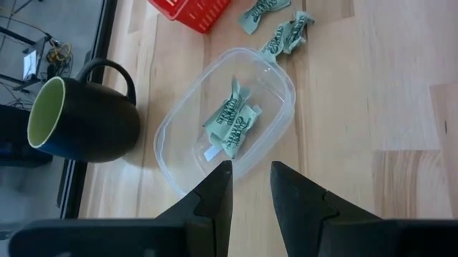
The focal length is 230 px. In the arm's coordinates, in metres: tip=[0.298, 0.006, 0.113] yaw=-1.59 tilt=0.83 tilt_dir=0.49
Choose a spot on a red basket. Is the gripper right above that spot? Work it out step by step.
Red basket: at (196, 13)
Spot straight below the gripper: (303, 191)
Error right in the picture ≈ -0.093 m
Error up in the picture ≈ 0.208 m
Picture right, in the arm's axes = (cos(yaw), sin(yaw)) = (cos(-1.59), sin(-1.59)) = (-0.019, -1.000)
Picture up, in the arm's axes = (-sin(yaw), cos(yaw)) = (1.000, -0.019)
Move = error right × picture right + error up × picture up = -0.093 × (-0.019, -1.000) + 0.208 × (1.000, -0.019) = (0.210, 0.089) m
New position = tip + move = (0.298, 0.006) + (0.210, 0.089) = (0.508, 0.095) m
Distance to move = √(0.210² + 0.089²) = 0.228 m
Lined up (within 0.02 m)? 0.228 ≥ 0.02, so no
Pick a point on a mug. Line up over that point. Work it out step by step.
Mug: at (83, 128)
Spot straight below the gripper: (303, 191)
Error right in the picture ≈ -0.214 m
Error up in the picture ≈ 0.071 m
Picture right, in the arm's axes = (cos(yaw), sin(yaw)) = (cos(-1.59), sin(-1.59)) = (-0.019, -1.000)
Picture up, in the arm's axes = (-sin(yaw), cos(yaw)) = (1.000, -0.019)
Move = error right × picture right + error up × picture up = -0.214 × (-0.019, -1.000) + 0.071 × (1.000, -0.019) = (0.075, 0.213) m
New position = tip + move = (0.298, 0.006) + (0.075, 0.213) = (0.373, 0.219) m
Distance to move = √(0.075² + 0.213²) = 0.226 m
Already lined up (within 0.02 m)? 0.226 ≥ 0.02, so no
